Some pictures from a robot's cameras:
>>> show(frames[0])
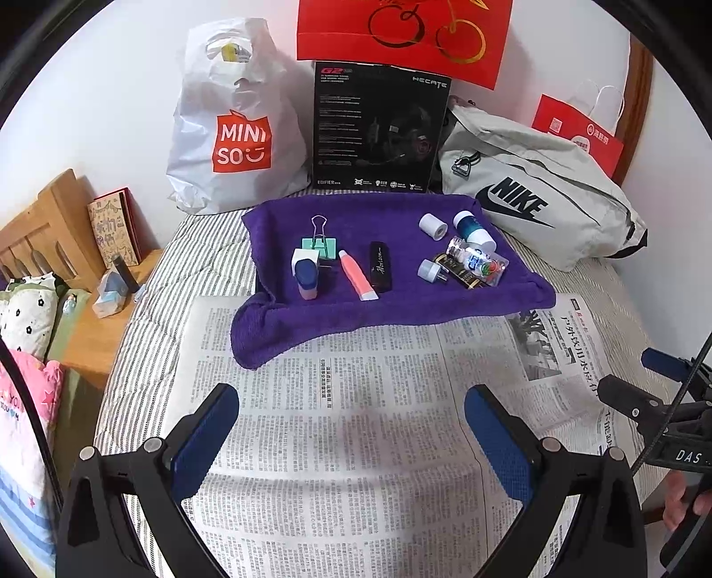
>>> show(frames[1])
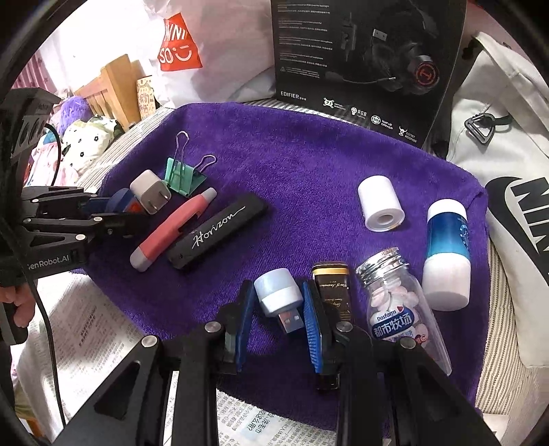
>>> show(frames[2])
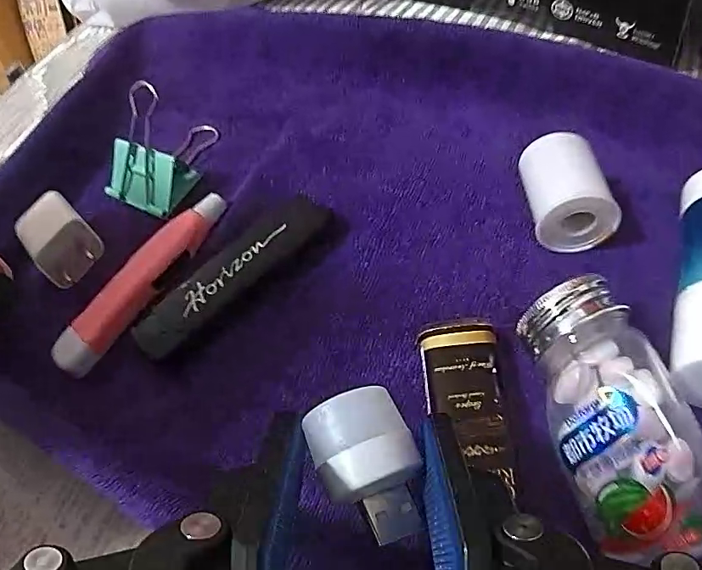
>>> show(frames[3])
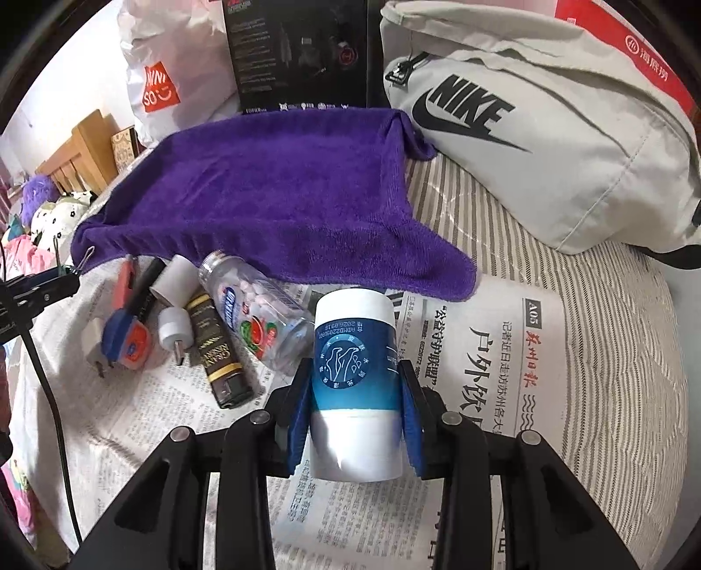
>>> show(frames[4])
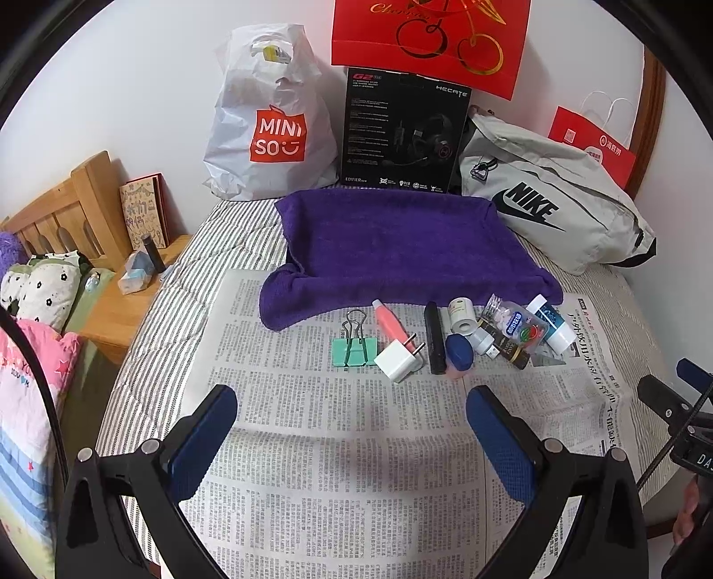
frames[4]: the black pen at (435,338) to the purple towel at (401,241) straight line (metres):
0.170
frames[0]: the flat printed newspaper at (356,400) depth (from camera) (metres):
0.228
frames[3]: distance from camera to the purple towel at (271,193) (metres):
0.216
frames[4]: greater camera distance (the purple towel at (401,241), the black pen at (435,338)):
purple towel
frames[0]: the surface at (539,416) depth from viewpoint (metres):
0.214
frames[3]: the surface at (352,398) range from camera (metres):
0.088
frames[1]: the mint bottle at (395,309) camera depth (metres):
0.088
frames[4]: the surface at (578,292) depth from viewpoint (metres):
0.343
